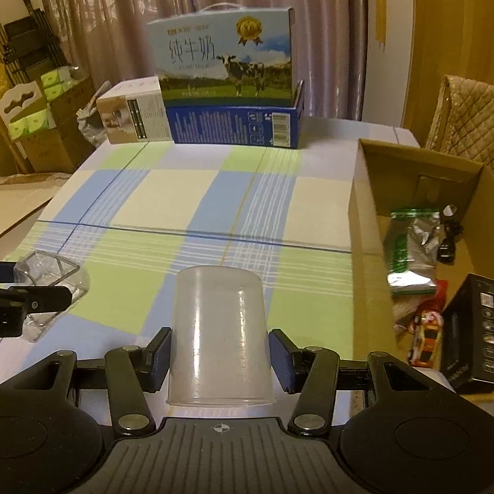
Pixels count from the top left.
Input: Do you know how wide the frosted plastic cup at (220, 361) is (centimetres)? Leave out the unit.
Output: 4.2
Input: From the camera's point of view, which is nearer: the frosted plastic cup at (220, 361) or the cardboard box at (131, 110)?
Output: frosted plastic cup
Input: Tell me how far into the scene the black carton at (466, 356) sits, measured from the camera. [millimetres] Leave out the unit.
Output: 200
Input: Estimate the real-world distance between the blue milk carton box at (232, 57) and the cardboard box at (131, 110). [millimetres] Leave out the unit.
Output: 268
